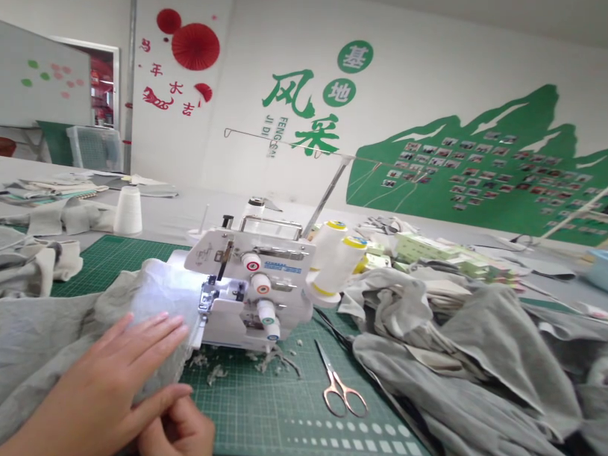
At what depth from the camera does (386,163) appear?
3636 mm

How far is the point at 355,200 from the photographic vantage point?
3.684m

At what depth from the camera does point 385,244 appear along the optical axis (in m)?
1.020

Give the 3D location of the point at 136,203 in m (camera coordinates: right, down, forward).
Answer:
(-0.435, -0.085, 0.514)

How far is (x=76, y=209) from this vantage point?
1.628 feet

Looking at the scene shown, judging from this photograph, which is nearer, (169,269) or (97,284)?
(169,269)

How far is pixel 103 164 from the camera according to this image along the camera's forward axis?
2.173 metres

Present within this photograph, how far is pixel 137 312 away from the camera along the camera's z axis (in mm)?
247

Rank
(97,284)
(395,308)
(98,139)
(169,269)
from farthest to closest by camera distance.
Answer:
(98,139)
(395,308)
(97,284)
(169,269)

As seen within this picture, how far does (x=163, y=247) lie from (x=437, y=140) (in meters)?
3.914

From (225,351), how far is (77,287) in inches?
12.34

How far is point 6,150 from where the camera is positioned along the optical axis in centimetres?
230.2

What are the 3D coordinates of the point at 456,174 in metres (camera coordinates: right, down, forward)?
(2.168, -1.071, 4.192)

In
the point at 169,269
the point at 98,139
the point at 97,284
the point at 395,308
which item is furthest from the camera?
the point at 98,139

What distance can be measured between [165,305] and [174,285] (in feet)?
0.149

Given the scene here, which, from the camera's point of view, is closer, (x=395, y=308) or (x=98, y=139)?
(x=395, y=308)

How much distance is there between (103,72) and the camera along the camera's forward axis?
208.2 centimetres

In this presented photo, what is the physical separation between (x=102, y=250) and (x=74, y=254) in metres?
0.060

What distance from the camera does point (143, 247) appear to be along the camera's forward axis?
0.526 metres

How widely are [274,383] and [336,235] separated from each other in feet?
0.956

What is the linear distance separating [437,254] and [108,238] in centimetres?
96.8

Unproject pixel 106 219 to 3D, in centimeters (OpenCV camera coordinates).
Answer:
(-62.1, -3.3, 59.7)
